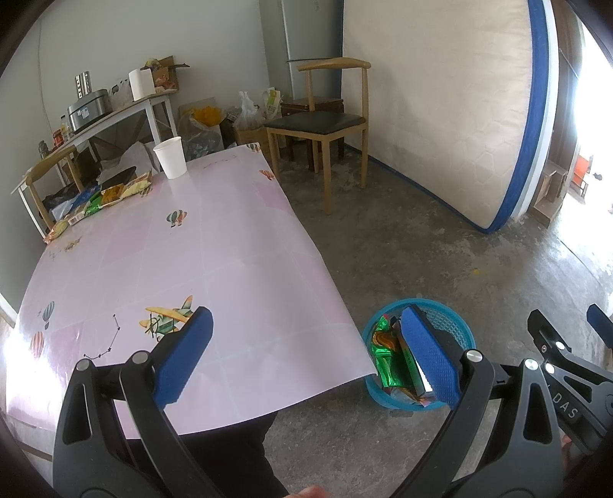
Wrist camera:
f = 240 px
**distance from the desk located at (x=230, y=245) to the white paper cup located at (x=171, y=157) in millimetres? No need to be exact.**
338 mm

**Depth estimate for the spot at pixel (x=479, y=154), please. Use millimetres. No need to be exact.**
800 mm

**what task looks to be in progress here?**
Possibly clearing trash off the table into the basket, though the jaws aren't visibly holding anything.

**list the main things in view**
table, white cup, chair, basket, wrappers, cardboard box, gripper jaws

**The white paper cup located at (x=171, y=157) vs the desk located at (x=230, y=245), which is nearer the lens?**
the desk

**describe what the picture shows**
A room with a concrete floor, a long pale pink-covered table with a white cup and some packages on it, a wooden chair behind, and a round basket of wrappers on the floor, with black and blue gripper jaws in front.

